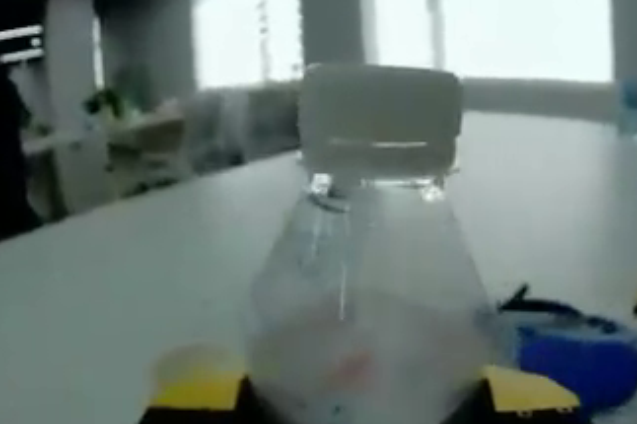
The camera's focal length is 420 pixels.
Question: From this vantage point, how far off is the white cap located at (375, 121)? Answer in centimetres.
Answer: 7.3 cm

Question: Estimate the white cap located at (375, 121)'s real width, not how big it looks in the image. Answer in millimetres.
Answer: 19 mm

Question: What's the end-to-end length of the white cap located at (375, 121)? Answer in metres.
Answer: 0.029 m

